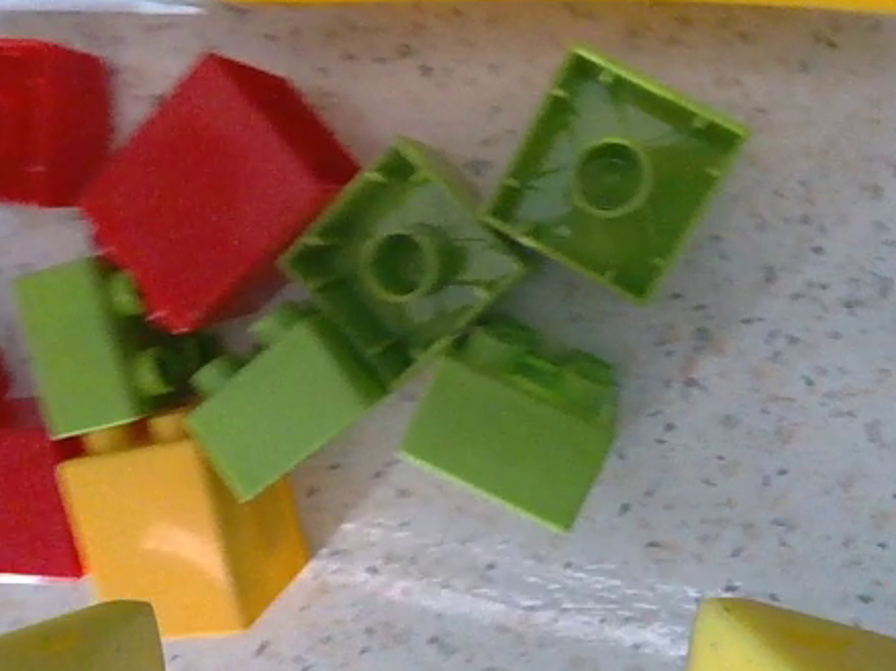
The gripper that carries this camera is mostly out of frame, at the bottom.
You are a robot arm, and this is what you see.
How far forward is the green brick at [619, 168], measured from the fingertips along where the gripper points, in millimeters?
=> 62 mm
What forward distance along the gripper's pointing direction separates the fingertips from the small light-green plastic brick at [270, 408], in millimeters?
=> 53 mm
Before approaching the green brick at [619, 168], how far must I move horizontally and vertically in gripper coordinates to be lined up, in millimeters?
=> right 32 mm, up 40 mm
